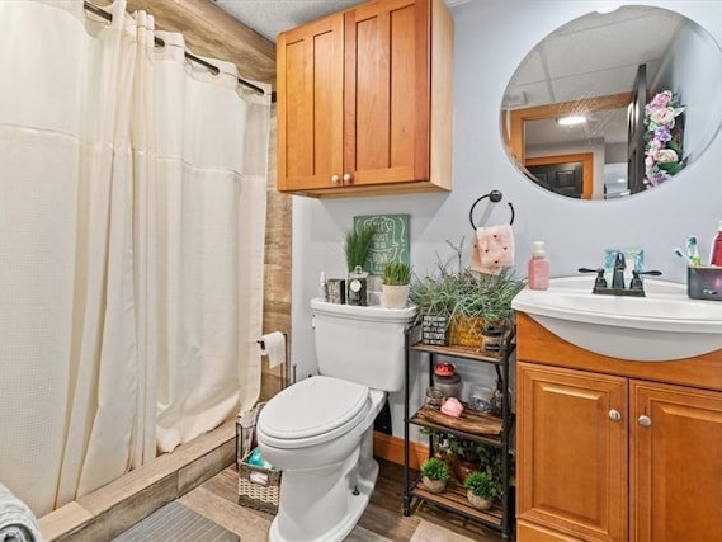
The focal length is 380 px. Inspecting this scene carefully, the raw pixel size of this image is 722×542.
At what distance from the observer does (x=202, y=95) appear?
1.99 m

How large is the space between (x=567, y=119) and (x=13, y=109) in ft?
6.84

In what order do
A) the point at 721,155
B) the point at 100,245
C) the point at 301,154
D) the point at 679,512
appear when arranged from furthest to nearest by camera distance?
1. the point at 301,154
2. the point at 100,245
3. the point at 721,155
4. the point at 679,512

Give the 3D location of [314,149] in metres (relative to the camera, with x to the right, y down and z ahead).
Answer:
(-0.22, -0.57, 1.78)

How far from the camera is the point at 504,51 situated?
165 cm

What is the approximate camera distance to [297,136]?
1823 millimetres

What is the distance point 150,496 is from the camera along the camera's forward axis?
1569 mm

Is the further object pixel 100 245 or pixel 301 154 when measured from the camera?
pixel 301 154

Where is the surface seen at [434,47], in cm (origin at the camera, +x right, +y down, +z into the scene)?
(30, -91, 153)

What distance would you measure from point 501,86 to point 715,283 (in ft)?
3.61

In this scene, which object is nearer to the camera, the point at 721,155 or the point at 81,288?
the point at 721,155

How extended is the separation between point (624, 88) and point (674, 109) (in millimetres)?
192

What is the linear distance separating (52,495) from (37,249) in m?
0.91

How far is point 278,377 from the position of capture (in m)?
2.32

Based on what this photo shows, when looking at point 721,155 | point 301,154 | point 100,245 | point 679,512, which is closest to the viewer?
point 679,512

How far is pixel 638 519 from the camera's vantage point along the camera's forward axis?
1.06 metres

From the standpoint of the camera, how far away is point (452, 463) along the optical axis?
1.65 meters

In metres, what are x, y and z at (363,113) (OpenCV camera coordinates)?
(0.01, -0.68, 1.64)

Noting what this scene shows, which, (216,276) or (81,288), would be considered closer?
(81,288)

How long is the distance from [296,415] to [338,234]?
41.0 inches

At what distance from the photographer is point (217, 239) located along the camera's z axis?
2083 millimetres

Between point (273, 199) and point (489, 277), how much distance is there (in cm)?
138

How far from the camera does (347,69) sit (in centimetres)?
168
